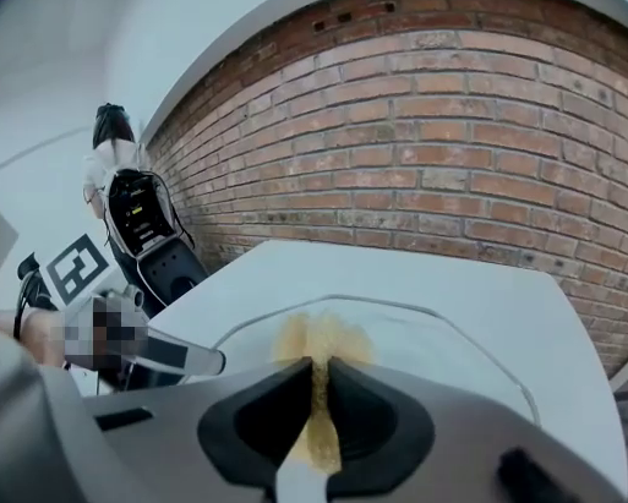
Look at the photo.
Which of point (181, 120) and point (323, 411) is at the front, depth-wise? Answer: Point (323, 411)
I'm wondering how far point (158, 165) is from point (321, 127). Give it in m. Answer: Roughly 1.437 m
Estimate how far point (402, 169) lies from point (168, 321) in the physical scene. Give it in m. Answer: Roughly 0.666 m
